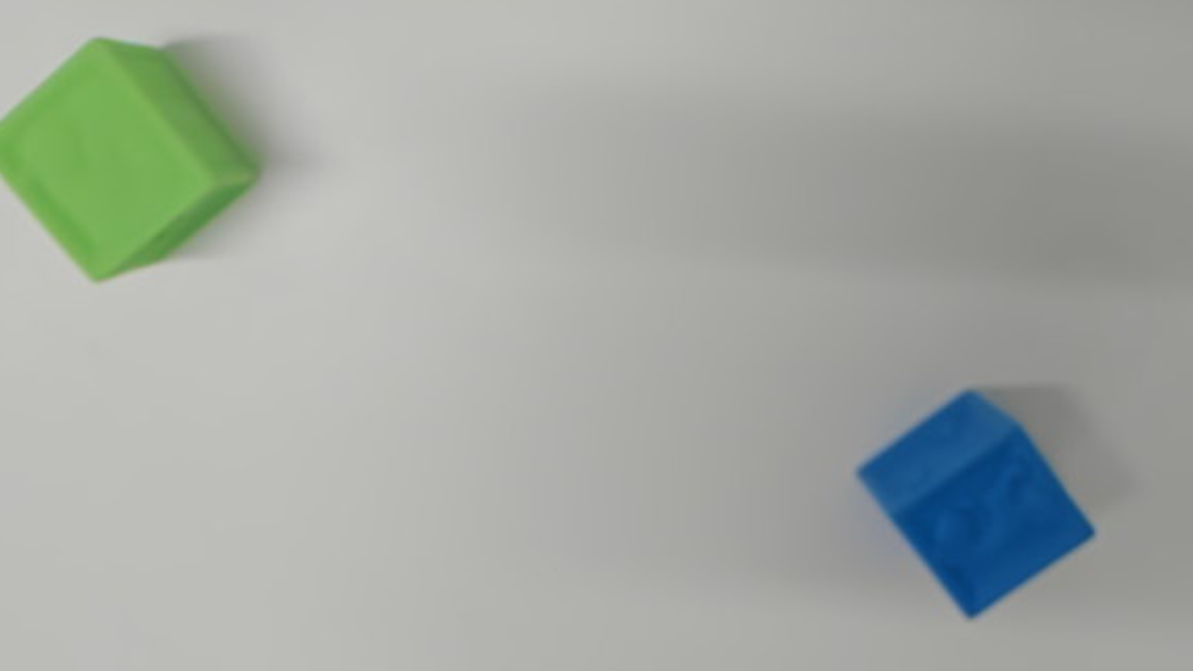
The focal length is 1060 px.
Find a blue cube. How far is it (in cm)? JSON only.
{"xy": [973, 504], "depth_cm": 37.8}
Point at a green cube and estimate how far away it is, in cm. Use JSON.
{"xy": [114, 154], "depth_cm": 33.9}
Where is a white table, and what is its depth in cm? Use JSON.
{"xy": [550, 510], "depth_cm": 42.7}
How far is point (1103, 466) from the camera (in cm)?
42.4
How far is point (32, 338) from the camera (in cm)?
40.4
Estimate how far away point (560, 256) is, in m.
0.396
